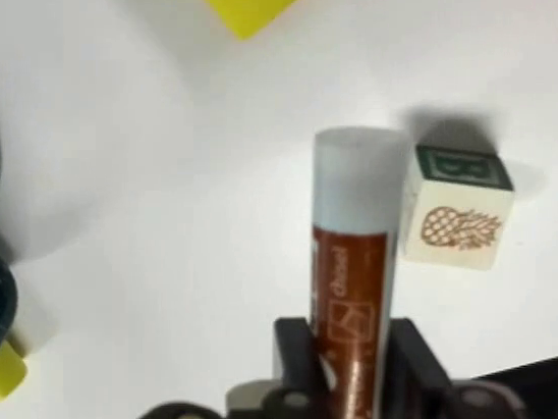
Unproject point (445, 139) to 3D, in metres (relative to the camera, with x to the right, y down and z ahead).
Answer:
(0.057, -0.024, 0.270)

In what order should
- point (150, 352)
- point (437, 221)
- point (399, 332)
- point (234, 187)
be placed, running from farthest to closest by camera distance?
point (150, 352) > point (234, 187) > point (437, 221) > point (399, 332)

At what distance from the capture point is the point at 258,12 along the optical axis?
223 mm

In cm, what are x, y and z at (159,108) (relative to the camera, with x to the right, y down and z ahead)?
(-4.3, -3.6, 26.9)

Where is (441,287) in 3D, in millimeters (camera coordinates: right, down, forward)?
(63, 31, 298)

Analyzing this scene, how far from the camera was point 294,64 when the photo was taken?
0.26m

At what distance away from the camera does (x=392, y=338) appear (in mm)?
157

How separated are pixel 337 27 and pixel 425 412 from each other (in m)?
0.15

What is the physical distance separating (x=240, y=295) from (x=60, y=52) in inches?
4.60

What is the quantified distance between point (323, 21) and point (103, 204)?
0.11m

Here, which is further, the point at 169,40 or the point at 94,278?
the point at 94,278

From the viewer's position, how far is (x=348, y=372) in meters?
0.15

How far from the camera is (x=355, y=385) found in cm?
15.4

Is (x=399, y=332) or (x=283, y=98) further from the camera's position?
(x=283, y=98)

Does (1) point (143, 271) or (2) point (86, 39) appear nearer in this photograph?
(2) point (86, 39)

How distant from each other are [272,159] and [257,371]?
0.10 metres

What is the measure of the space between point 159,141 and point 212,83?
3.0cm

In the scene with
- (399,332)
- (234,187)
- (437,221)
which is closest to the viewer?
(399,332)

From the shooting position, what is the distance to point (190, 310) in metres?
0.31

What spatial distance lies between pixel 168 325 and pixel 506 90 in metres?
0.16

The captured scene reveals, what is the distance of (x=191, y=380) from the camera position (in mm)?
326

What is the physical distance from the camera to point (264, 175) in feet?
0.92

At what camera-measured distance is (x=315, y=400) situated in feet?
0.41
